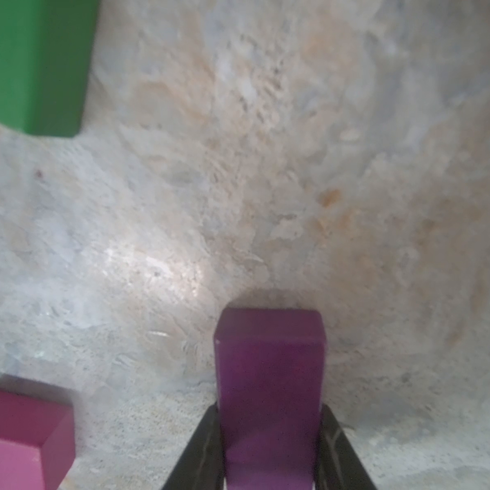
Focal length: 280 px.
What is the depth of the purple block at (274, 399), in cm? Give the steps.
True span ≈ 2.8 cm
Endpoints: (218, 399), (320, 399)
Span in the image = 320 − 218 = 102 px
Distance from the camera = focal length × true span ÷ span in the image = 280 × 2.8 ÷ 102 = 7.7 cm
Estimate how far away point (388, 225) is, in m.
0.074
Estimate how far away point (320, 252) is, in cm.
7.7
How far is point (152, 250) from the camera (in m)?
0.080
